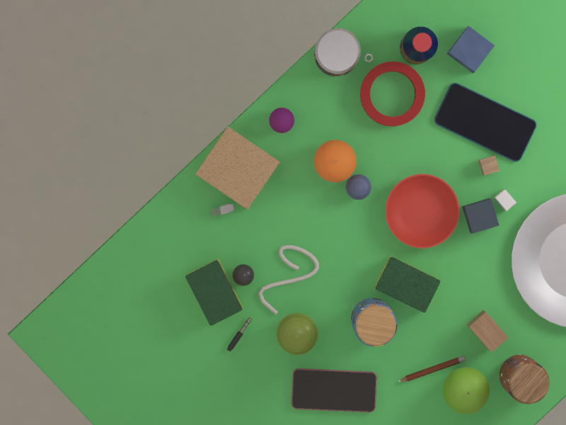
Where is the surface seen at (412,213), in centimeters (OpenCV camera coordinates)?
(21.7, 0.2, 329.9)

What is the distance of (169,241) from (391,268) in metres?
0.38

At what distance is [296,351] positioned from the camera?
325.6 cm

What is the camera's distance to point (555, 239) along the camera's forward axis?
3300mm

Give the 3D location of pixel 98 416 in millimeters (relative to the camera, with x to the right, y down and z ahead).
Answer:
(-310, 344, 3312)

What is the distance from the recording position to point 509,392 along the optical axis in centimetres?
319.6

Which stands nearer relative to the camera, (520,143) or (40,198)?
(520,143)

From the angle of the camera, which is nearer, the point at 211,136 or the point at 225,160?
the point at 225,160

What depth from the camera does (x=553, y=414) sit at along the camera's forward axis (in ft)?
13.94

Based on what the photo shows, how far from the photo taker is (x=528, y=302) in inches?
129.47

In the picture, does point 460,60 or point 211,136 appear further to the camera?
point 211,136

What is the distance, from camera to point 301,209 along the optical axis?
10.838ft

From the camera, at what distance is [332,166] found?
10.622ft

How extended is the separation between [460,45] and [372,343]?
0.52m

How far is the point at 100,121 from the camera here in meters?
4.24

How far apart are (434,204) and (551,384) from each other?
363 mm

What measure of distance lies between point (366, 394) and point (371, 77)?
1.742 ft

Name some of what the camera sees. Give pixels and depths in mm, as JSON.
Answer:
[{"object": "plug", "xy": [223, 210], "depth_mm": 3291}, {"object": "jar", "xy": [373, 322], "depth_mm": 3157}]
